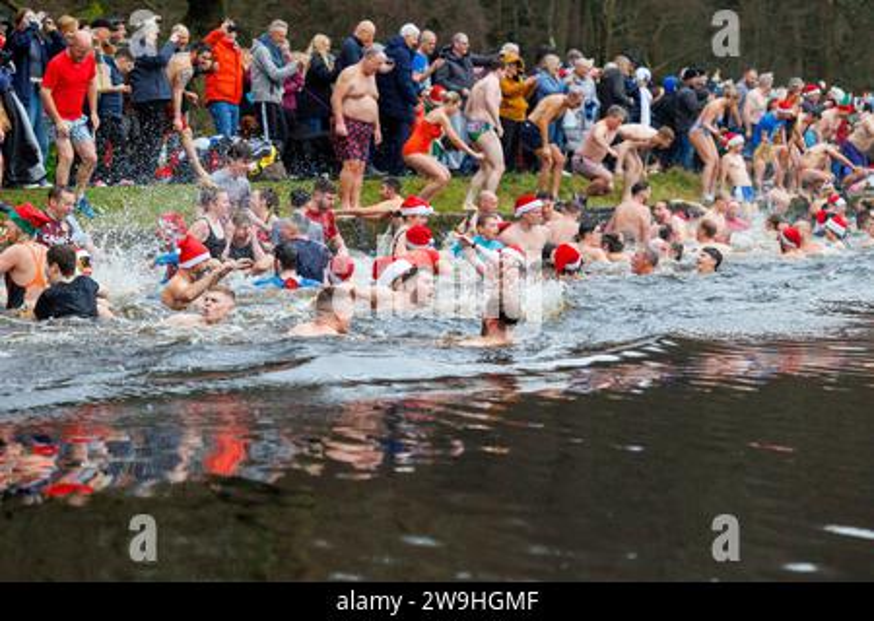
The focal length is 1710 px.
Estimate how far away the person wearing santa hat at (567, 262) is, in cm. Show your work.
Edges: (567, 242), (567, 277)
Actual size ≈ 33.0 cm
Size in pixels = 277 - 242 = 35 px
Distance from the camera = focal length * actual size / size in pixels = 1710 * 33.0 / 35 = 1612.3 cm
